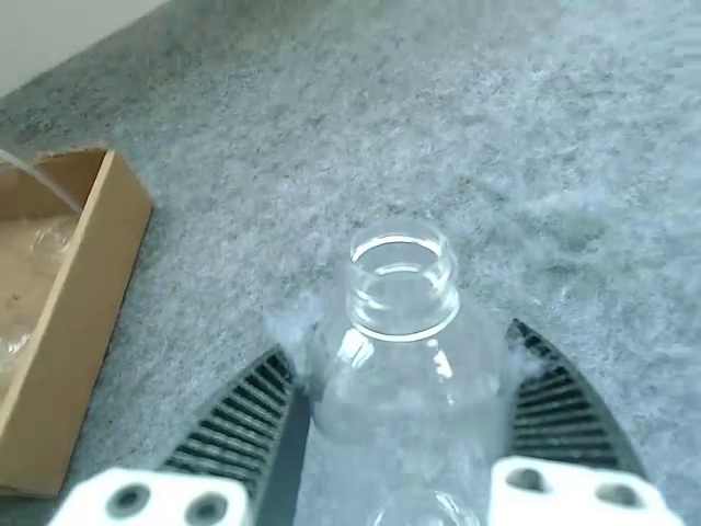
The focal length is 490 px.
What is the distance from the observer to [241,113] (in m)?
0.306

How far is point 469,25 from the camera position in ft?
0.992

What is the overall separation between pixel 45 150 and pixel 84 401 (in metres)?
0.195

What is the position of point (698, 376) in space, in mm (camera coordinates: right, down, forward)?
(125, 41, 177)

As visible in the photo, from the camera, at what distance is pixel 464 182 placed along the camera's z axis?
243mm

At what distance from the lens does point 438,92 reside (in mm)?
279

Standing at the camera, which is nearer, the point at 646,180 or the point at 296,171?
the point at 646,180

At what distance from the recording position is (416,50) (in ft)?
0.986

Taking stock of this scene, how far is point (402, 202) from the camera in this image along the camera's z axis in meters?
0.245

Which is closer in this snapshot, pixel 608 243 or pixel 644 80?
pixel 608 243

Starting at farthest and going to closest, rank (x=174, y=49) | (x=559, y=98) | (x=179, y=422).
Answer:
(x=174, y=49)
(x=559, y=98)
(x=179, y=422)

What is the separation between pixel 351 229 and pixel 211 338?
0.273 ft

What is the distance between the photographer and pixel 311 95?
301 millimetres

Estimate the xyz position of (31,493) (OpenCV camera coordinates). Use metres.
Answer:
(-0.124, 0.090, 0.191)

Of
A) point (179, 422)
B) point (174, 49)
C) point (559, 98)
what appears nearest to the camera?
point (179, 422)

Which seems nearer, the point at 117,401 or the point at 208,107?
the point at 117,401

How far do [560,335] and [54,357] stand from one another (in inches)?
7.97

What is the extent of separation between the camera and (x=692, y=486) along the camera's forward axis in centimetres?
16.1

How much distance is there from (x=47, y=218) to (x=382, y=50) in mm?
224

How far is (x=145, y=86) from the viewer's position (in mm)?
342

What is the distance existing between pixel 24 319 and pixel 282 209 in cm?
14.3

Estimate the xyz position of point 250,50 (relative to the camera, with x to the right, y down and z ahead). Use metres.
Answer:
(-0.068, -0.143, 0.337)

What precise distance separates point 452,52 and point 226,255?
178mm
